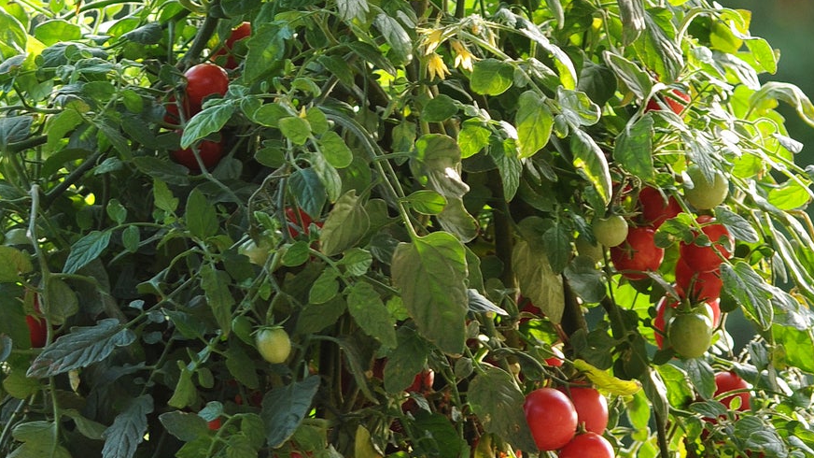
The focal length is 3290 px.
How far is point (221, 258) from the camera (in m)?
1.439
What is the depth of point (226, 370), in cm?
144.8
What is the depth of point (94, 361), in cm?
141.3
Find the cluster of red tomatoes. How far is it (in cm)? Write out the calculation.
Position in the image: (687, 270)
Endpoints: (652, 187), (699, 356)
Span in pixels = sqrt((699 - 652)**2 + (356 - 187)**2) = 175 px
Physical span ~ 8.0 cm
Depth = focal length * physical span / span in pixels = 3290 * 8.0 / 175 = 150.4 cm
